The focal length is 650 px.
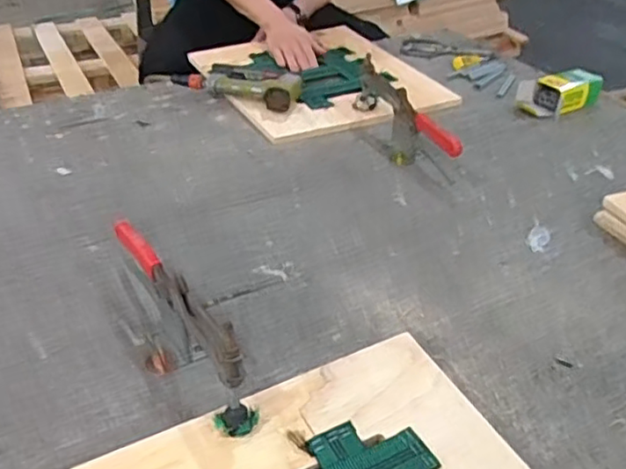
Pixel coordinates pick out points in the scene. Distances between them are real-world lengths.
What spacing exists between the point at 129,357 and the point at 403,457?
30.3cm

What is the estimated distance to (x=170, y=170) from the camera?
3.332ft

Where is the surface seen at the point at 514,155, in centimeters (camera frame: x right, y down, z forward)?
(33.8, -13.3, 108.7)

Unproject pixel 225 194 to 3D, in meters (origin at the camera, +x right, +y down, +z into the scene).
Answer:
(-0.129, -0.059, 0.960)

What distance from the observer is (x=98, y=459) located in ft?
1.891

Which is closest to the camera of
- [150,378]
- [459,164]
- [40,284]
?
[150,378]

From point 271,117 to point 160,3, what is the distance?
890 millimetres

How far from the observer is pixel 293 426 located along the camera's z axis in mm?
614

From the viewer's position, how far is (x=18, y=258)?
0.815 metres

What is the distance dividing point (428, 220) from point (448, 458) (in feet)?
1.342

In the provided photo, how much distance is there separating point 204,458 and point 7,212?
20.37 inches

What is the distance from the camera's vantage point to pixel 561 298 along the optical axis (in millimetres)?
794

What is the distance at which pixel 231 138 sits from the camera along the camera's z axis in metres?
1.118

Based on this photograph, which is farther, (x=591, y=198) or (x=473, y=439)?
(x=591, y=198)

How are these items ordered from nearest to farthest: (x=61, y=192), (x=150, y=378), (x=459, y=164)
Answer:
(x=150, y=378) < (x=61, y=192) < (x=459, y=164)

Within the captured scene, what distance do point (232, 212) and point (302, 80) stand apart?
410mm

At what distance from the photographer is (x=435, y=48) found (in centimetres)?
146.8

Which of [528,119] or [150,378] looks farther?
[528,119]

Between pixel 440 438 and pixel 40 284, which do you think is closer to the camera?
pixel 440 438

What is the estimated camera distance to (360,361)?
2.226 ft

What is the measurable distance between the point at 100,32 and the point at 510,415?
249.7 centimetres

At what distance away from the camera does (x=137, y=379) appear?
0.670m

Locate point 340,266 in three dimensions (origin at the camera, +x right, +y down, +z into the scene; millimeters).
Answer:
(35, 41, 831)
